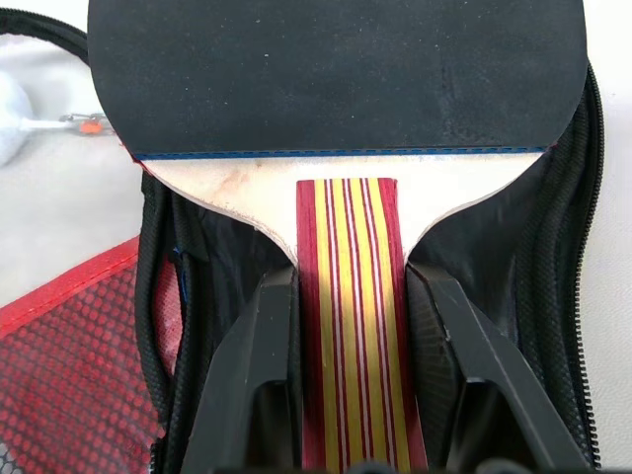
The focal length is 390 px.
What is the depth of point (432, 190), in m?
0.101
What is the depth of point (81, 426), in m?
0.122
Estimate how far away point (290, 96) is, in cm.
10.3
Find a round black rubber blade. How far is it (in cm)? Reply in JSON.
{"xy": [337, 75], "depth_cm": 10.4}
